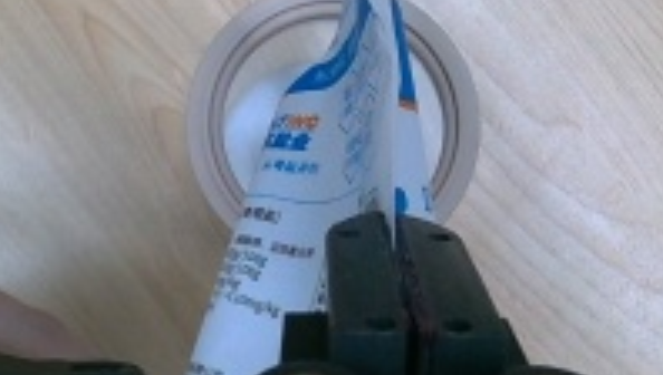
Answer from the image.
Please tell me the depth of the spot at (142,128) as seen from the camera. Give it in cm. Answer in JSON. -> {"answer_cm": 28.7}
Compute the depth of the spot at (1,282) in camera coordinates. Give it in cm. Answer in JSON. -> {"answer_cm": 27.6}
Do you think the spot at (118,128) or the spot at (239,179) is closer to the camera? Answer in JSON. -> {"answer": "spot at (239,179)"}
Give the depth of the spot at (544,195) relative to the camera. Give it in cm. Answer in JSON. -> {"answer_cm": 29.4}
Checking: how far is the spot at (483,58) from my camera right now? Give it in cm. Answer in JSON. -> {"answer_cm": 29.8}
